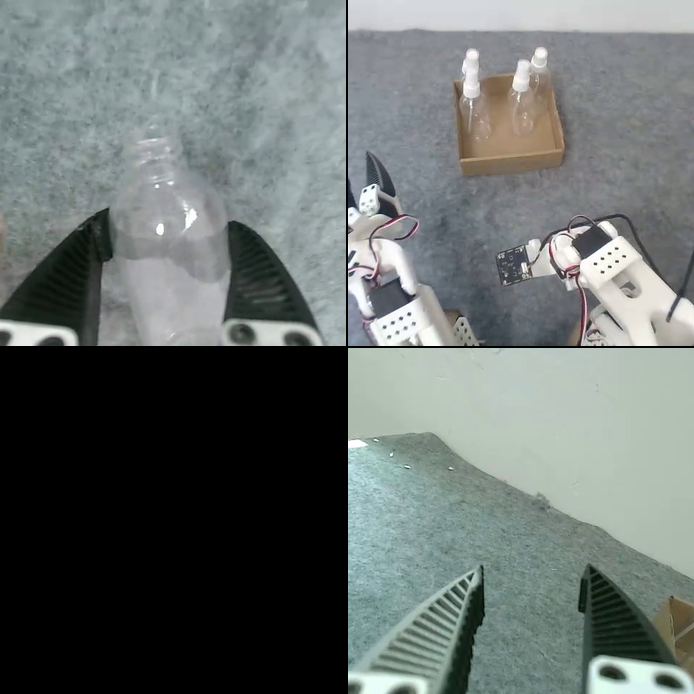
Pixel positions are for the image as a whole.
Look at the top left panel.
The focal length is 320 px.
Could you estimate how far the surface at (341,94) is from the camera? Roughly 0.127 meters.
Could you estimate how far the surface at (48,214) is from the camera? Roughly 0.138 meters.
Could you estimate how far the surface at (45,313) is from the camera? Roughly 0.082 meters.
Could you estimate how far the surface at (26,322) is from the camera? Roughly 0.077 meters.
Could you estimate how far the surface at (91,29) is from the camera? Roughly 0.112 meters.
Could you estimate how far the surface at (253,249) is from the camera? Roughly 0.109 meters.
